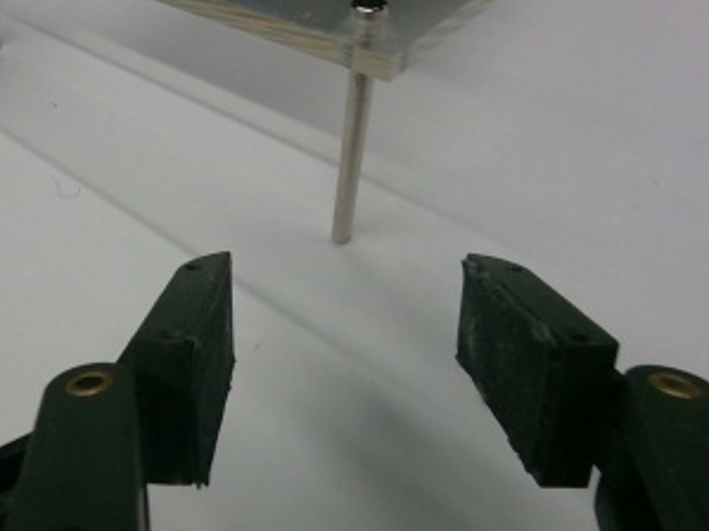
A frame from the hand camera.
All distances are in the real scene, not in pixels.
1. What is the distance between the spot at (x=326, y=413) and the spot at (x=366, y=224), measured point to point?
6.1 cm.
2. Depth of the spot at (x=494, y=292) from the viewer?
8.5 cm.
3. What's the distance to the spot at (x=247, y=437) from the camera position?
12.7 cm.
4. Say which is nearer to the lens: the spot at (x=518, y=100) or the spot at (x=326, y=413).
The spot at (x=326, y=413).
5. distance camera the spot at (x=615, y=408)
6.8 cm.
